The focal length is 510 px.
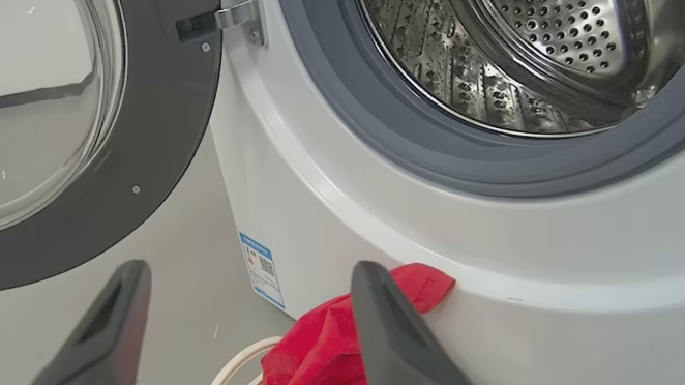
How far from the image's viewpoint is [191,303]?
79.7 centimetres

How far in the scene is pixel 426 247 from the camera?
0.476 meters

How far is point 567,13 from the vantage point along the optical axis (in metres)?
0.716

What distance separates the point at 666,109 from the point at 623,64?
0.447m

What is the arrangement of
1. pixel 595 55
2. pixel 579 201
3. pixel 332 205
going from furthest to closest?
pixel 595 55
pixel 332 205
pixel 579 201

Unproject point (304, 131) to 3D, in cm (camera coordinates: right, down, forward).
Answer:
(-4.0, -6.0, 52.1)

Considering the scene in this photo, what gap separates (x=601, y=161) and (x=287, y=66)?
0.913 feet

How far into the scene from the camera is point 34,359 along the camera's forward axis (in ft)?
2.311

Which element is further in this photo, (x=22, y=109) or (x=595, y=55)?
(x=595, y=55)

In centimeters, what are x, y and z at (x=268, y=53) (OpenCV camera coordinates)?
(-7.4, -13.6, 50.6)

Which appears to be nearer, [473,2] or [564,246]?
[564,246]

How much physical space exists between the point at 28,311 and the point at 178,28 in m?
0.663

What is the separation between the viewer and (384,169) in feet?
1.552

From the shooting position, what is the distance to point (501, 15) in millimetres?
754

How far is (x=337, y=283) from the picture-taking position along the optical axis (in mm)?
575

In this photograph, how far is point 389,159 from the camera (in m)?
0.461

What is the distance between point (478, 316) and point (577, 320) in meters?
0.081

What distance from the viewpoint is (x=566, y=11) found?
28.23 inches

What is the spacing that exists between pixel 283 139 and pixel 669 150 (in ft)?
1.064

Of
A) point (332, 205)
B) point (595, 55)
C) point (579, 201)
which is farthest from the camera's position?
point (595, 55)

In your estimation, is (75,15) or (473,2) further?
(473,2)

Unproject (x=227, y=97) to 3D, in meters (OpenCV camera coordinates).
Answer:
(-0.128, -0.105, 0.559)

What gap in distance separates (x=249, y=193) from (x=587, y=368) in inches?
15.24
